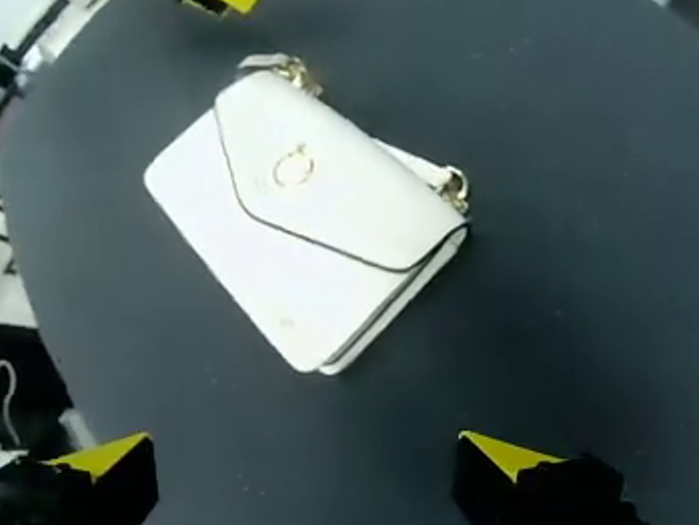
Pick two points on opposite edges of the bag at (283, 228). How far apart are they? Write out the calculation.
True span ≈ 13.4 cm
Opposite edges: (225, 289), (372, 138)
Span in the image = √((372 − 225)² + (289 − 138)²) = 211 px
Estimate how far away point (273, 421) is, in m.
0.29
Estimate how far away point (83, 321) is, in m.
0.39
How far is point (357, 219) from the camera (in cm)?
24.1
